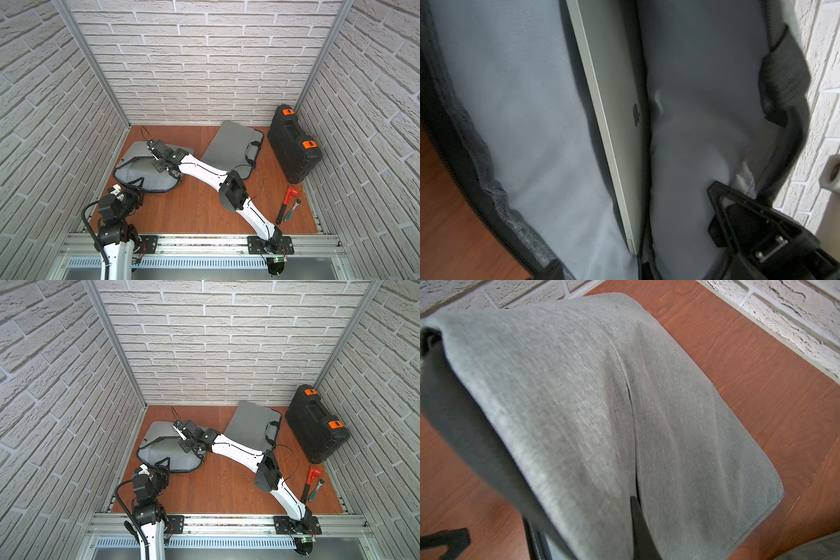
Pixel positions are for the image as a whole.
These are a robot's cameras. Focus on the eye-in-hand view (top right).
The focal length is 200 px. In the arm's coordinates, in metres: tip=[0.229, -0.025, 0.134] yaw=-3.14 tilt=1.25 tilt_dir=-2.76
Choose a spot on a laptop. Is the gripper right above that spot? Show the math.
Laptop: at (615, 92)
Spot straight below the gripper: (482, 220)
Offset right in the picture ≈ 0.099 m
Offset up in the picture ≈ 0.093 m
Picture right, in the arm's axes = (cos(yaw), sin(yaw)) = (cos(-3.14), sin(-3.14)) = (-1.000, -0.002)
Picture up, in the arm's axes = (-sin(yaw), cos(yaw)) = (0.002, -1.000)
Move = offset right × picture right + offset up × picture up = 0.099 × (-1.000, -0.002) + 0.093 × (0.002, -1.000) = (-0.099, -0.093) m
Goal = tip + move = (0.229, -0.025) + (-0.099, -0.093) = (0.130, -0.118) m
Distance to move = √((-0.099)² + (-0.093)²) = 0.136 m
Lined up (within 0.02 m)? 0.136 ≥ 0.02, so no
